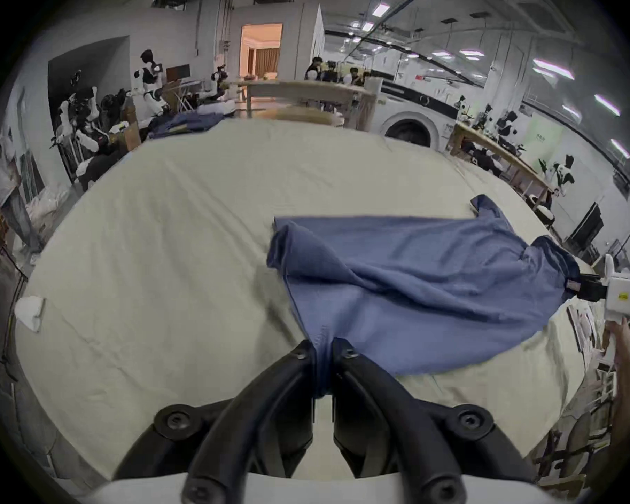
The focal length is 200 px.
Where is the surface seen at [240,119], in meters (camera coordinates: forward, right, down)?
(0.721, -0.334, -0.589)

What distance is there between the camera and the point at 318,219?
31.0 cm

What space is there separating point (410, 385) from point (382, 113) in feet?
4.428

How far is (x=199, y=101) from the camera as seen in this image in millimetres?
2390

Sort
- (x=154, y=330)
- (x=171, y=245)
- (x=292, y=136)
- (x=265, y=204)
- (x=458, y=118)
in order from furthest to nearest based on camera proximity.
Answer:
1. (x=458, y=118)
2. (x=292, y=136)
3. (x=265, y=204)
4. (x=171, y=245)
5. (x=154, y=330)

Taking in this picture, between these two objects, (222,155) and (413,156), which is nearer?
(222,155)

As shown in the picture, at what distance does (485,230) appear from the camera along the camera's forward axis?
0.344 m

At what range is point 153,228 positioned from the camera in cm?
26.0

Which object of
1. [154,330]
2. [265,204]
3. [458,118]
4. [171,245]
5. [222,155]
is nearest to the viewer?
[154,330]

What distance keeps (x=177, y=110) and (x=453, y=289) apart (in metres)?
4.754

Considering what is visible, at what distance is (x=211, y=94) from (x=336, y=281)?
12.309 ft

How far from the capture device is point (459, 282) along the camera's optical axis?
0.778 feet

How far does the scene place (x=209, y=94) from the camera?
7.456 feet

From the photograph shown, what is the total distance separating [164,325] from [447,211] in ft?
1.877

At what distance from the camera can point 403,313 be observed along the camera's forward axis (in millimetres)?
187

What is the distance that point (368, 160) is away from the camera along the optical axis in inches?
20.34

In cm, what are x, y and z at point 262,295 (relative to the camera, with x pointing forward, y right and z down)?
(22.1, -6.1, 5.0)

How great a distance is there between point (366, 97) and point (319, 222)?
125.9cm

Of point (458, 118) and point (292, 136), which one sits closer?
point (292, 136)

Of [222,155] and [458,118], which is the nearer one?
[222,155]

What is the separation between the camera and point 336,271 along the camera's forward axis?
0.697ft

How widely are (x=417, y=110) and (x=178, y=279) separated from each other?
1.429 meters

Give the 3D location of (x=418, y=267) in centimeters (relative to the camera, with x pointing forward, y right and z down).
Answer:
(23.7, 13.6, 2.0)
